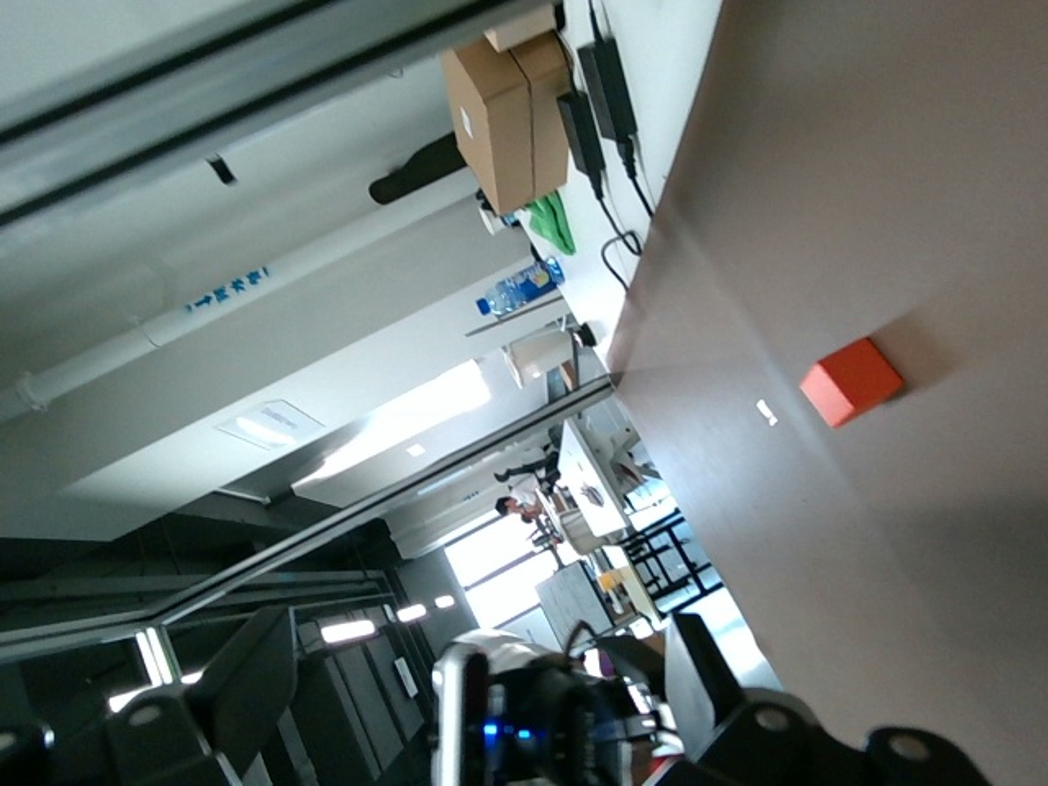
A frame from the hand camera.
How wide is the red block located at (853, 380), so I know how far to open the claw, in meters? 0.065 meters.
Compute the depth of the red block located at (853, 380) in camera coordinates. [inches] 19.7 inches.
